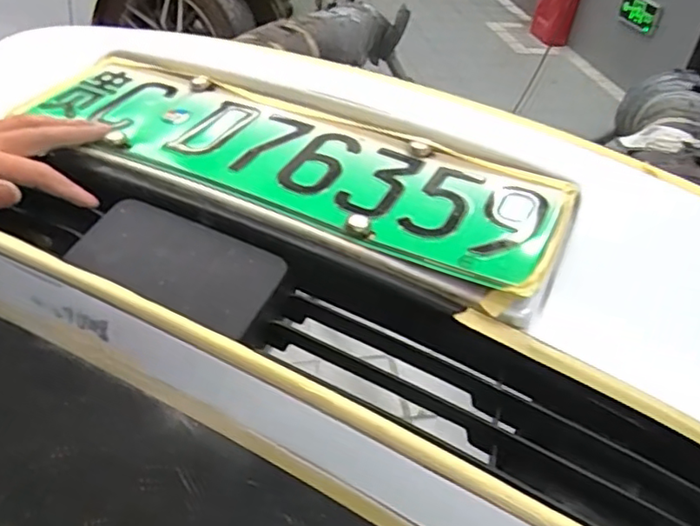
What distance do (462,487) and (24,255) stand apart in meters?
0.314

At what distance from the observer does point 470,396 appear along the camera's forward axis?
1.319 feet

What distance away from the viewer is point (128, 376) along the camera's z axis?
381 millimetres

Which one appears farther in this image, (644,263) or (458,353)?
(644,263)

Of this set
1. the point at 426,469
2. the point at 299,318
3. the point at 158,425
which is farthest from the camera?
the point at 299,318

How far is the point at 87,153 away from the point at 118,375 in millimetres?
204

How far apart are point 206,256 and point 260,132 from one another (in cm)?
13.6

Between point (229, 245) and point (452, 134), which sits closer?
point (229, 245)

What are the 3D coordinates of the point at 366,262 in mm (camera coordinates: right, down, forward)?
(11, -1, 414)

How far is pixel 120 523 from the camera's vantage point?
452 millimetres

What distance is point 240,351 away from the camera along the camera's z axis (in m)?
0.343

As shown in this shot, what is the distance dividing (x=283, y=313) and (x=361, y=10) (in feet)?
2.936

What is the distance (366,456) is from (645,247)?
11.64 inches

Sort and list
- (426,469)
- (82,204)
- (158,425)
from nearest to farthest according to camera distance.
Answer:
(426,469), (158,425), (82,204)

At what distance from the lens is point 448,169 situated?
48.2 cm

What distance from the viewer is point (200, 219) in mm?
450

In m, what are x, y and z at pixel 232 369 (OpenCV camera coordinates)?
(-0.068, 0.061, 0.343)

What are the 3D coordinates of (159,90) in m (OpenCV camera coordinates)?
(-0.182, -0.164, 0.564)

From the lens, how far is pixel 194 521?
409mm

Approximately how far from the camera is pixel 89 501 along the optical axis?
0.460m

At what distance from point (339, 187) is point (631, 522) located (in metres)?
0.297

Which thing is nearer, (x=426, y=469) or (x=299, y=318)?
(x=426, y=469)

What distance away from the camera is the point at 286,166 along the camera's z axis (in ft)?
1.569
